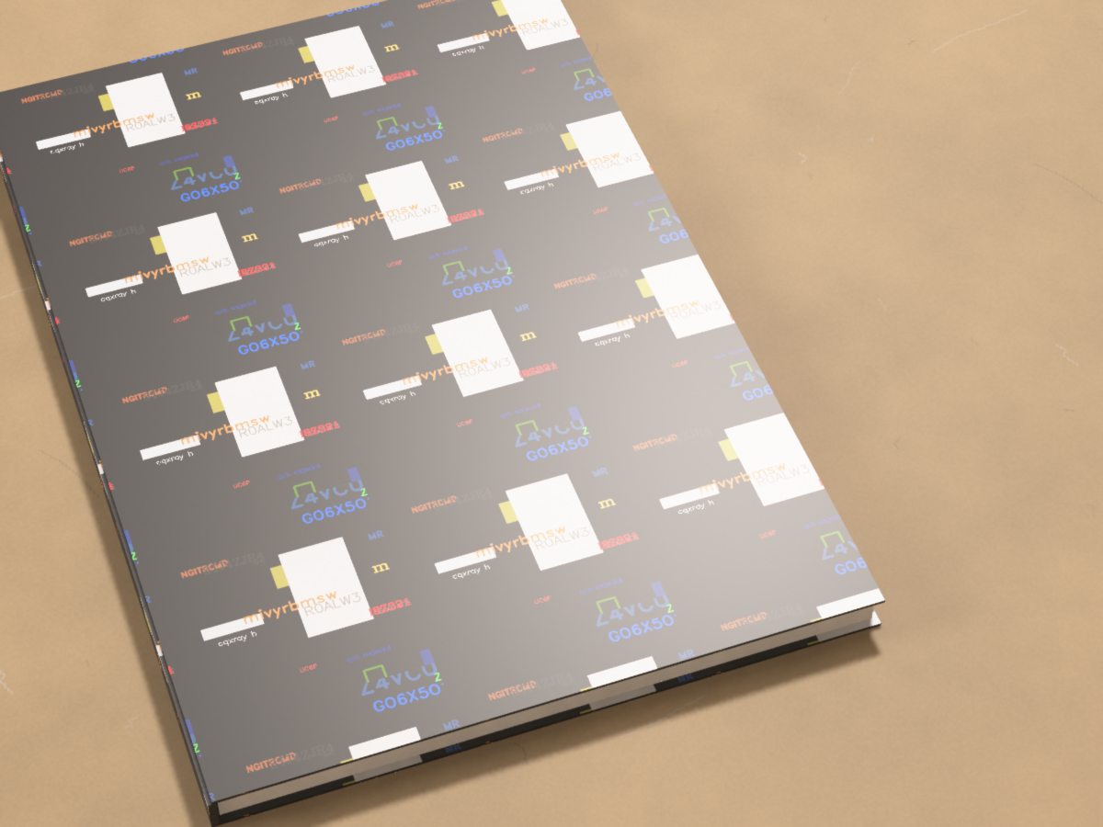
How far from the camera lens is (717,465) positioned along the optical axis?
0.647 meters

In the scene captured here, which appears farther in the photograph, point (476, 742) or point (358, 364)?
point (358, 364)

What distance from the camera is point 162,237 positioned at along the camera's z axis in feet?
2.281

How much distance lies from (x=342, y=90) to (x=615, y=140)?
0.077 metres

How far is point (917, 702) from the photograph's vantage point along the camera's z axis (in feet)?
2.020

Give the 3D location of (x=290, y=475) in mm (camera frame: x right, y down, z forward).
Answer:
(-63, 15, 645)

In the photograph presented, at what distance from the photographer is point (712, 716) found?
61.3 centimetres

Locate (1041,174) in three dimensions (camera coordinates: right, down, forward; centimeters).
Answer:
(13.3, -6.5, 72.5)

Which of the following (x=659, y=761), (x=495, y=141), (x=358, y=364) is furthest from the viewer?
(x=495, y=141)

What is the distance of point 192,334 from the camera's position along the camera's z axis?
2.211 feet

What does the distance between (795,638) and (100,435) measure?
17.5 centimetres

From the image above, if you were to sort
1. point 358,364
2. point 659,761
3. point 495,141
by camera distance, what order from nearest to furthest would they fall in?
point 659,761, point 358,364, point 495,141

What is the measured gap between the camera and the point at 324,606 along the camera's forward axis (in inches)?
24.41

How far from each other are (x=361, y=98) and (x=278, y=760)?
21.1cm

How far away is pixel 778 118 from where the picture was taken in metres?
0.738

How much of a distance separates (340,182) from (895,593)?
7.35 inches

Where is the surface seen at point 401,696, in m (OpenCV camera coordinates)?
(-0.034, 0.064, 0.604)

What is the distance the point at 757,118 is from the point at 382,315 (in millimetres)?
129

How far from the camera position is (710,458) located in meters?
0.648

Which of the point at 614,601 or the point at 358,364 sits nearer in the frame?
the point at 614,601

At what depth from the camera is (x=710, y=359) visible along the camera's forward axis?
26.33 inches

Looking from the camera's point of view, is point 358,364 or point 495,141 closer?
point 358,364

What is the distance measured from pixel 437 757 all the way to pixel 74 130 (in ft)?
0.714
